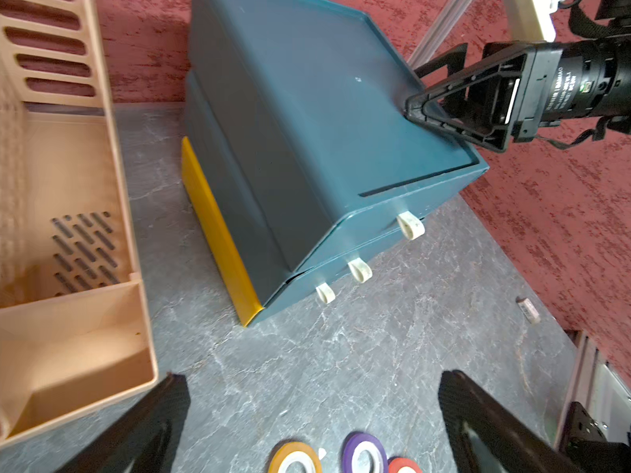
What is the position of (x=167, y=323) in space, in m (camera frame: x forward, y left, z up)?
(0.271, 0.151, -0.083)

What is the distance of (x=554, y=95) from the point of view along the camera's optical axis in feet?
0.684

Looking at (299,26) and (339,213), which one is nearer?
(339,213)

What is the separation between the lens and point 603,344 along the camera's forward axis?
0.605 meters

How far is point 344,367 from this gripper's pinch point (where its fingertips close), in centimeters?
26.0

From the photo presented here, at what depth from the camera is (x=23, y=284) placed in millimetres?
223

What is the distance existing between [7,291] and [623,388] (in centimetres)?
101.5

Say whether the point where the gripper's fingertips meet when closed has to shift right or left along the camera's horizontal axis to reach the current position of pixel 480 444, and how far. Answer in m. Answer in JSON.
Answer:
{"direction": "right", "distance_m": 0.048}

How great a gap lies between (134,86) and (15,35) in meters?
0.140

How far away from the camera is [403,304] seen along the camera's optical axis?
42.2 cm

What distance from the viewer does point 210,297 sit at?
0.986 ft

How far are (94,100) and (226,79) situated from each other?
0.235 m

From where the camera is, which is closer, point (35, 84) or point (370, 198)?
point (370, 198)

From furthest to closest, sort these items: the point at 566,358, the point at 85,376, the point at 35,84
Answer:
the point at 566,358 > the point at 35,84 > the point at 85,376

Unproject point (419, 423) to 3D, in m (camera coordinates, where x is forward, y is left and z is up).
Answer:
(0.341, -0.132, -0.224)

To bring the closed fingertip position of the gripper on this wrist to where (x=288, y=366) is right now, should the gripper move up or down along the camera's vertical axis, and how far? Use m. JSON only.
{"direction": "down", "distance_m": 0.089}

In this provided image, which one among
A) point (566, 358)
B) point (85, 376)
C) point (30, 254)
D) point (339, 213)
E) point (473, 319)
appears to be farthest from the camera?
point (566, 358)

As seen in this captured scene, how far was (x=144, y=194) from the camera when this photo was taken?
323mm

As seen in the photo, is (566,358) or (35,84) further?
(566,358)

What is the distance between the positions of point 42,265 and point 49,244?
0.020m

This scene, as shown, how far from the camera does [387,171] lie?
0.172 m

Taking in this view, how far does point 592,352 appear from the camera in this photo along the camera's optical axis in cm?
59.8

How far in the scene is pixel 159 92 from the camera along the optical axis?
410 millimetres

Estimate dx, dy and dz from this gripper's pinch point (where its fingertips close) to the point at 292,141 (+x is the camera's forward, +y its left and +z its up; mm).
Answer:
(61, 14, 102)

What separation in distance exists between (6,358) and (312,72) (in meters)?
0.276

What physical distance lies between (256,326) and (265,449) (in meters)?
0.109

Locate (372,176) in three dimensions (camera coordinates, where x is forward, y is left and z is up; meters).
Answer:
(0.163, -0.035, 0.035)
